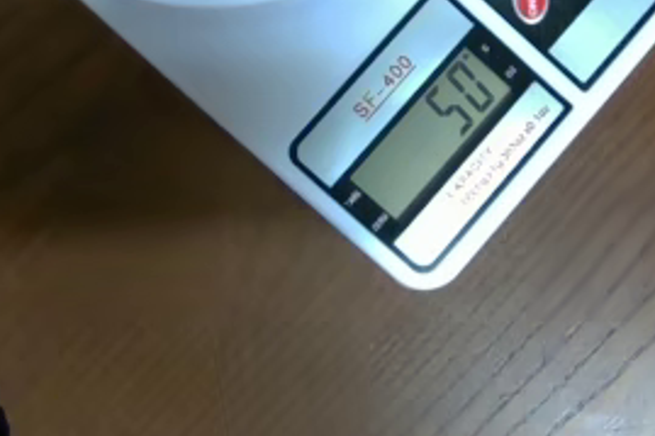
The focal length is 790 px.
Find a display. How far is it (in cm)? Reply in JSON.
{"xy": [458, 103], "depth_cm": 23.8}
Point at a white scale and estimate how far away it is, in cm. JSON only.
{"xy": [405, 84], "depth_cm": 23.7}
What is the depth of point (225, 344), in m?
0.247
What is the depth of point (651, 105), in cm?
25.6
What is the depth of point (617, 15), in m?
0.245
